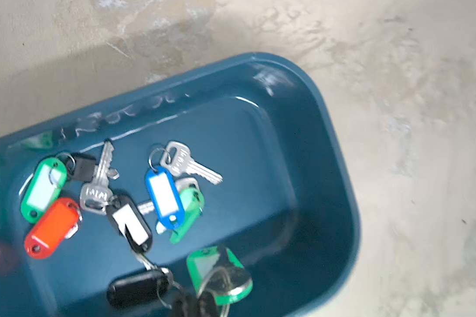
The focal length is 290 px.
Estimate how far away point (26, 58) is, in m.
0.22
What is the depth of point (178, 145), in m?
0.24
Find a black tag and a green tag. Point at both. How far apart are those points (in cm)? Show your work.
Black tag: at (127, 220), depth ~ 22.7 cm
Green tag: at (51, 171), depth ~ 21.7 cm
Difference in the image plane ~ 6.5 cm
Depth difference = 22.7 - 21.7 = 1.0 cm
Straight-line distance = sqrt(difference in the image plane**2 + depth difference**2) = sqrt(6.5**2 + 1.0**2) = 6.6 cm
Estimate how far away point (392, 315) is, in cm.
27.3
